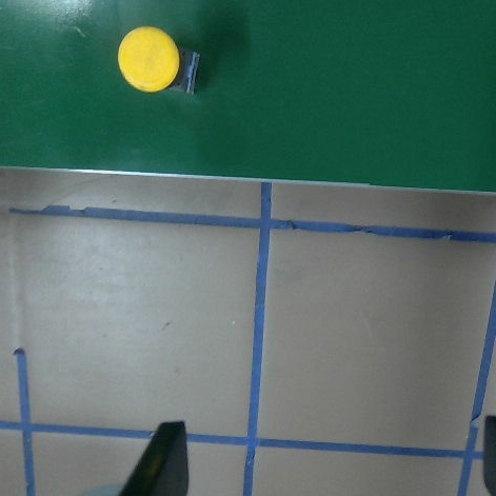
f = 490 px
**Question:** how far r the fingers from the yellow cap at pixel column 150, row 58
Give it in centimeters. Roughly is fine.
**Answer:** 28 cm.

